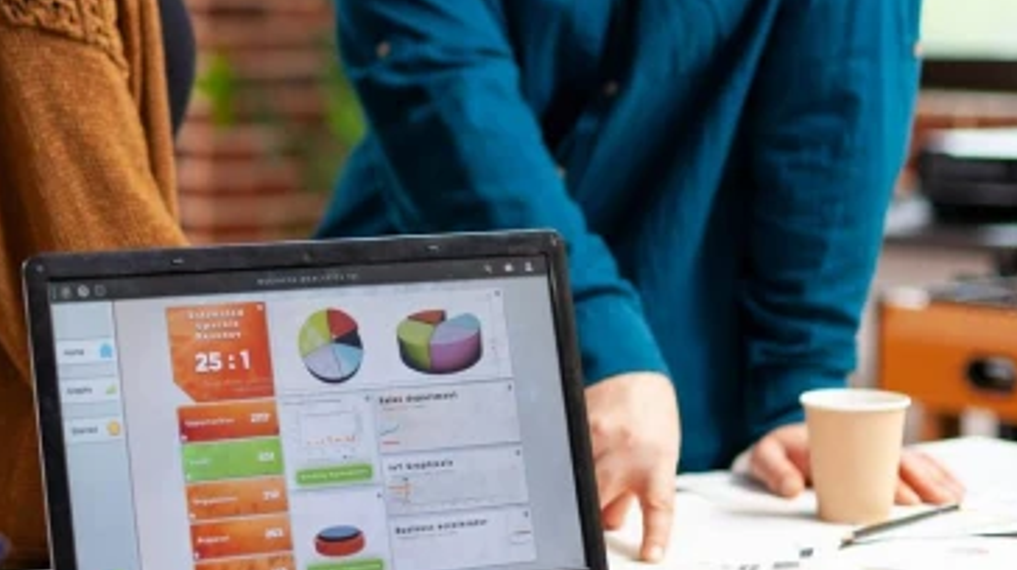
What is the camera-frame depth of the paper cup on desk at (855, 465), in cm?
179.6
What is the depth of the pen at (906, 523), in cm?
177.9
